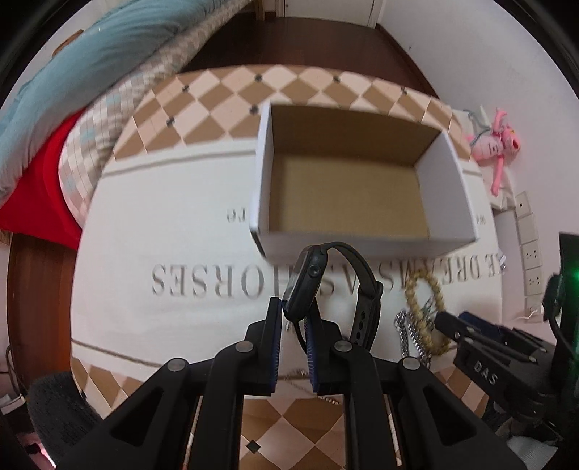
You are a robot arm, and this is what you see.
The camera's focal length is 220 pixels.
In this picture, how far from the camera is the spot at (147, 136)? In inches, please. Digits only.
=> 9.3
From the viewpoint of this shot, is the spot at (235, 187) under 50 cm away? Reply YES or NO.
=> YES
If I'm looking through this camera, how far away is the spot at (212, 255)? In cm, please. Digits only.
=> 19.8
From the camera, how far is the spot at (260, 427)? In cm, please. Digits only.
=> 15.6
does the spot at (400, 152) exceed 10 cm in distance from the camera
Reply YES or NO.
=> YES
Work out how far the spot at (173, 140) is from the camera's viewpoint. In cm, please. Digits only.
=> 23.3
